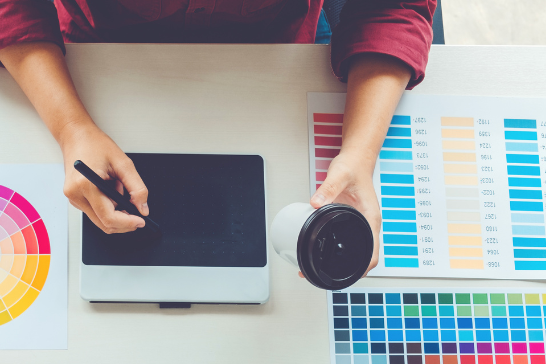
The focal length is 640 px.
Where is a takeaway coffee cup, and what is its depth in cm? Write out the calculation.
Location: (324, 243)
Opposite edges: (273, 220), (368, 262)
Apparent size = sqrt((368 - 273)**2 + (262 - 220)**2) = 104 px
True size ~ 9.7 cm
Depth = focal length * true size / apparent size = 640 * 9.7 / 104 = 59.7 cm
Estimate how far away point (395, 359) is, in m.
0.726
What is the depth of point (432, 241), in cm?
74.3
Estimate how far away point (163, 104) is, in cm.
76.1
